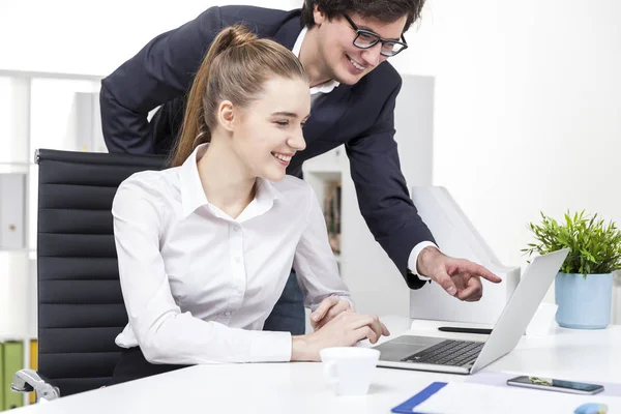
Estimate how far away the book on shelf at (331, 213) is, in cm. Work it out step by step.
Edge pixels: (335, 179), (335, 254)
True size across the view ~ 29.7 cm
Apparent size = 254 - 179 = 75 px
Focal length ~ 1300 px
Depth = focal length * true size / apparent size = 1300 * 29.7 / 75 = 514.8 cm
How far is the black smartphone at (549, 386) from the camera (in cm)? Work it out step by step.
Edge pixels: (508, 379), (603, 390)
True size across the view ~ 15.9 cm
Apparent size = sqrt((603 - 508)**2 + (390 - 379)**2) = 96 px
Depth = focal length * true size / apparent size = 1300 * 15.9 / 96 = 215.3 cm
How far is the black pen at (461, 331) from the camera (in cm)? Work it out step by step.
Edge pixels: (437, 329), (491, 331)
True size across the view ~ 11.7 cm
Apparent size = sqrt((491 - 437)**2 + (331 - 329)**2) = 54 px
Depth = focal length * true size / apparent size = 1300 * 11.7 / 54 = 281.7 cm
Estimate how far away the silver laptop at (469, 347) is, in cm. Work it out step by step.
Edge pixels: (378, 363), (566, 256)
True size across the view ~ 39.7 cm
Apparent size = sqrt((566 - 378)**2 + (363 - 256)**2) = 216 px
Depth = focal length * true size / apparent size = 1300 * 39.7 / 216 = 238.9 cm
